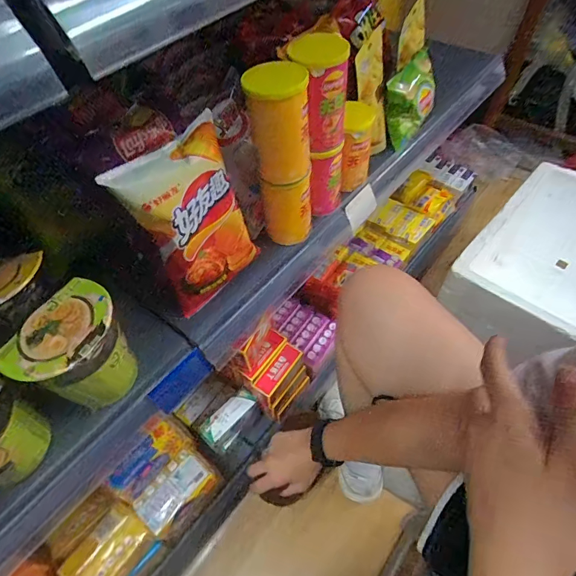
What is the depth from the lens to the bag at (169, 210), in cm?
45.8
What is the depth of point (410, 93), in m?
0.67
